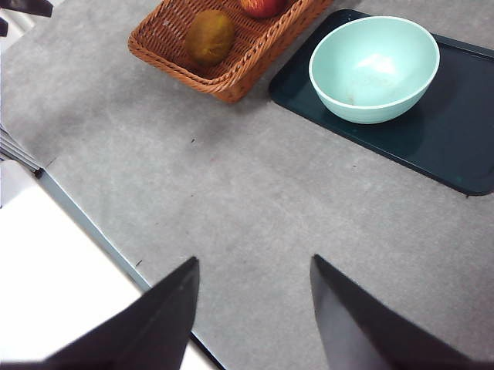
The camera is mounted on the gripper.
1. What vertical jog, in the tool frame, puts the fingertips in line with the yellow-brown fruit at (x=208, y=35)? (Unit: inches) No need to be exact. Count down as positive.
-3
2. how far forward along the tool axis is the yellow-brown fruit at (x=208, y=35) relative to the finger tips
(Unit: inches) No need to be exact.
15
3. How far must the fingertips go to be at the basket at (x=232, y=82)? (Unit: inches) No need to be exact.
12
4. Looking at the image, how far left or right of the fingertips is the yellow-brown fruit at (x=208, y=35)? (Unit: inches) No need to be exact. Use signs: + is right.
-2
